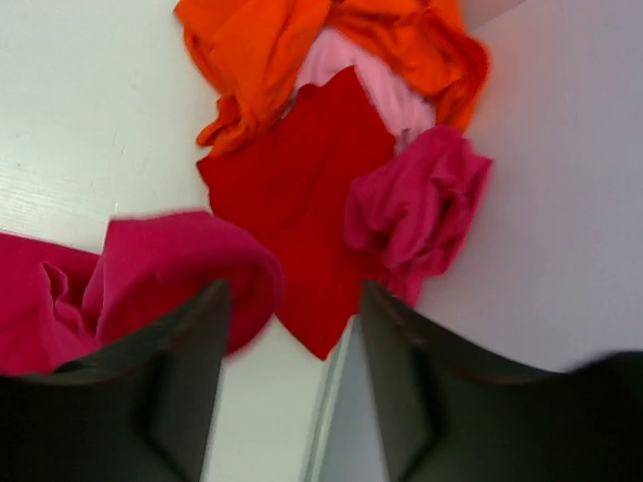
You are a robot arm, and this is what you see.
Query: What is the projected distance from the fingertips to the orange t-shirt seen at x=264, y=35 along the approach direction in metres? Reply in plain English.
Result: Something like 0.306 m.
Query: How far to the side of the end effector does the orange t-shirt seen at x=264, y=35 lie in metres? Reply in plain English.
Result: 0.028 m to the left, approximately.
